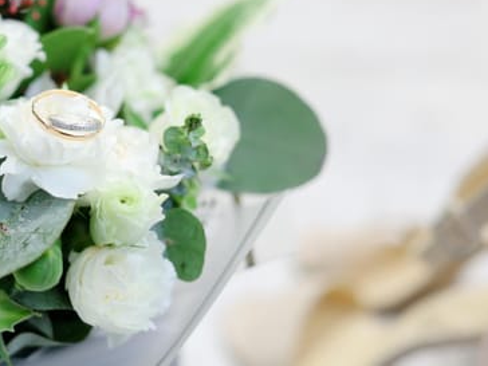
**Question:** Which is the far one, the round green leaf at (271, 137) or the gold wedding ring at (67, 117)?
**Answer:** round green leaf

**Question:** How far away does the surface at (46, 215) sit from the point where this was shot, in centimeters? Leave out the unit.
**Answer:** 39.7

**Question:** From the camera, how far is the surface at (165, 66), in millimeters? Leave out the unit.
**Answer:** 518

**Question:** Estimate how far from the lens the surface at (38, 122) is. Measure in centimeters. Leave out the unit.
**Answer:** 38.6

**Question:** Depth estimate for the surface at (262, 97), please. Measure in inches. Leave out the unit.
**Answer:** 19.5

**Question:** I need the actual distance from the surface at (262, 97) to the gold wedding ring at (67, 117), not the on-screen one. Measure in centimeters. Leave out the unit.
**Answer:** 12.5

